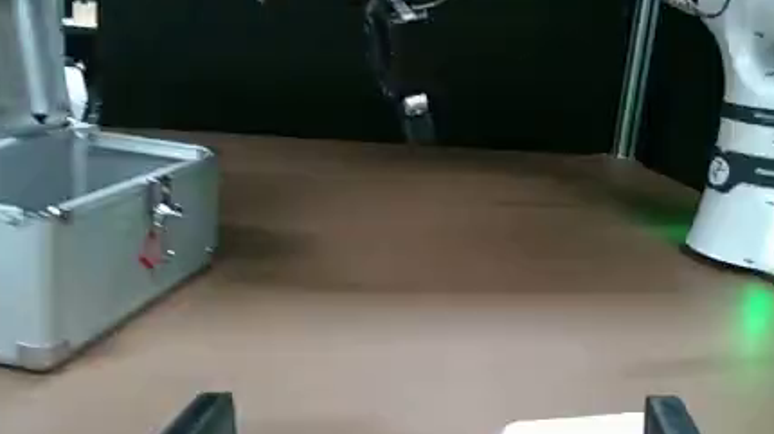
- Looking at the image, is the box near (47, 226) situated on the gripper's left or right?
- Left.
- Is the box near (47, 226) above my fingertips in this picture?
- Yes.
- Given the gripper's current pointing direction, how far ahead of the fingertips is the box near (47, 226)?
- Approx. 11.8 in.
